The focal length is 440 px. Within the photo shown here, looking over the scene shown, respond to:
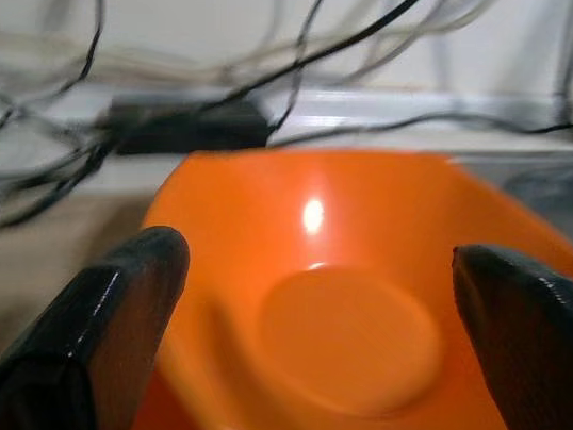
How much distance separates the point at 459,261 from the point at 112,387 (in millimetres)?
76

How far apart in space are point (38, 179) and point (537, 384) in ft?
0.94

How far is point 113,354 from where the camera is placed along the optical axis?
0.215 ft

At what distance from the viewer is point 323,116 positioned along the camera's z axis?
0.43 m

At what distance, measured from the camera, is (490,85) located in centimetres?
48.7

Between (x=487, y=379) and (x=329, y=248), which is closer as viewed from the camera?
(x=487, y=379)

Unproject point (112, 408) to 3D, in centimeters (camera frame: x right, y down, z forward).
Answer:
(-2.7, 3.1, 6.6)

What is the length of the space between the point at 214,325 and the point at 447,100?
404mm

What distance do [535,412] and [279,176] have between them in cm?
18.4

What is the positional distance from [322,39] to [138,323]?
38.1 centimetres

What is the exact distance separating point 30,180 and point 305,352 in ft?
0.67

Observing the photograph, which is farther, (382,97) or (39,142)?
(382,97)

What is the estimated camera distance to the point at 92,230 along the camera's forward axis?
26.5 centimetres

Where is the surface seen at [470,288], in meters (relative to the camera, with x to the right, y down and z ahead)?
(0.040, 0.016, 0.094)

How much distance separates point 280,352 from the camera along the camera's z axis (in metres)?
0.20

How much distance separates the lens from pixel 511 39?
46.1 cm

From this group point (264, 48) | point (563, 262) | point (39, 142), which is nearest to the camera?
point (563, 262)

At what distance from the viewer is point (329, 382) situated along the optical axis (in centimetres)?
19.3

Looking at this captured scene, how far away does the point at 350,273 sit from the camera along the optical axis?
0.816 feet

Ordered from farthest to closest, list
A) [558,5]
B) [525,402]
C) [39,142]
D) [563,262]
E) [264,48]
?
[558,5]
[264,48]
[39,142]
[563,262]
[525,402]

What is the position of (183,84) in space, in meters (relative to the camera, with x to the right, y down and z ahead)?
(-0.091, -0.115, 0.382)

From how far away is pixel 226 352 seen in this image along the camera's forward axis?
0.552ft

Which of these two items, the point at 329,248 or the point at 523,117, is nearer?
the point at 329,248
